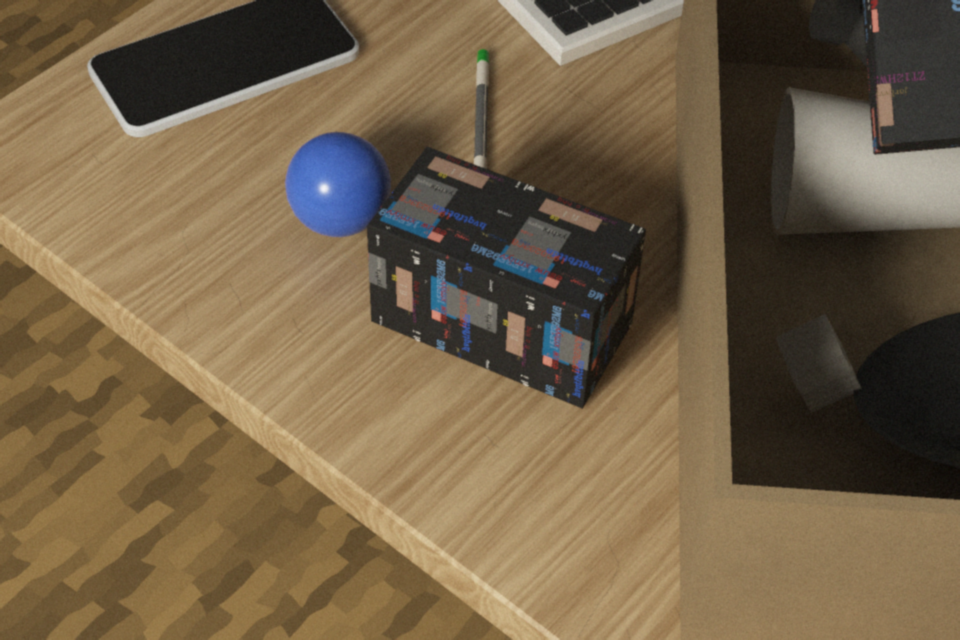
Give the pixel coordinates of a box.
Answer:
(504, 275)

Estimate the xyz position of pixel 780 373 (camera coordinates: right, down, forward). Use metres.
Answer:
(0.155, 0.028, 0.851)

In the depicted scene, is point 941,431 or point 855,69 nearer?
point 941,431

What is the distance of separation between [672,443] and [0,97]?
1621mm

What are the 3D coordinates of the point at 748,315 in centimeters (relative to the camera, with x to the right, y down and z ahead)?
(14.2, -0.2, 87.5)

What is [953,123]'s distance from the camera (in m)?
0.782

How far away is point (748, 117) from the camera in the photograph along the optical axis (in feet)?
3.186

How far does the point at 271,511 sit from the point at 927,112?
1.165 metres

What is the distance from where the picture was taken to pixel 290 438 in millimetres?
824

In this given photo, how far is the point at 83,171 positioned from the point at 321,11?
0.600 feet

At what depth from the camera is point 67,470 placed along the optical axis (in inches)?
72.67

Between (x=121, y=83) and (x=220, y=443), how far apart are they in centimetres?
94.9

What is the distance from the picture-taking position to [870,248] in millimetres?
908

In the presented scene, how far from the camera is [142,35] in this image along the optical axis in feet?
3.312

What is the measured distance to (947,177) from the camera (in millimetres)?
861

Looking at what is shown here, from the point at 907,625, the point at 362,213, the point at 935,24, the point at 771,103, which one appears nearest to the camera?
the point at 907,625

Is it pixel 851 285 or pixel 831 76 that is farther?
pixel 831 76

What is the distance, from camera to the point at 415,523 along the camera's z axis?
79.3 centimetres

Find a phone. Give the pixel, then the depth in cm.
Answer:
(219, 62), 98.4 cm
